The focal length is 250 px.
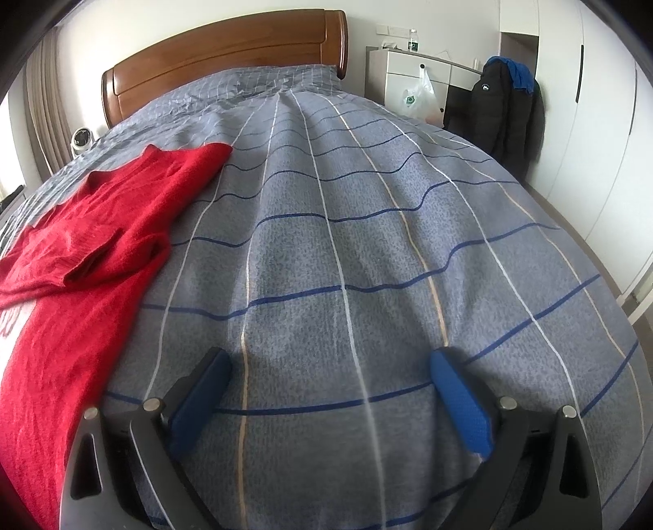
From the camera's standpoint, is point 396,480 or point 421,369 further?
point 421,369

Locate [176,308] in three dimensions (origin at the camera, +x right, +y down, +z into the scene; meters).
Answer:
(-0.075, 0.014, 0.107)

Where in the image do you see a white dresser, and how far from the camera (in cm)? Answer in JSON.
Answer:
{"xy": [408, 82], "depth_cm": 103.9}

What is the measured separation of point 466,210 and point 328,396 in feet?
0.432

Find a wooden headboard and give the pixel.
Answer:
(229, 53)

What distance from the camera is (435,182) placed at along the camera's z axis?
0.523ft

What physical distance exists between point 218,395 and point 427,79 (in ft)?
5.260

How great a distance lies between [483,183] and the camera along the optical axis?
159 millimetres

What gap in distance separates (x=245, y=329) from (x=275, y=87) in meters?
1.239

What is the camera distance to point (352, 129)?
25.1cm

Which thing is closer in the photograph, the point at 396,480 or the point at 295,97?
the point at 396,480

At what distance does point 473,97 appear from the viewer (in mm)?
1037

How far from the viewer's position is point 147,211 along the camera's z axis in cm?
13.8

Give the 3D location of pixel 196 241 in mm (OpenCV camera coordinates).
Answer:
(-84, -24, 142)

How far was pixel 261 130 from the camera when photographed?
11.09 inches

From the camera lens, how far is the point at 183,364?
0.289 feet

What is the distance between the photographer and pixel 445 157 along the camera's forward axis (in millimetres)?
187

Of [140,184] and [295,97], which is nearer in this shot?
[140,184]

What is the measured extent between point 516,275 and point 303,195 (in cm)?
13.6

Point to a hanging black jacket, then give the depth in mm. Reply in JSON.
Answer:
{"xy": [506, 110], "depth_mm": 969}
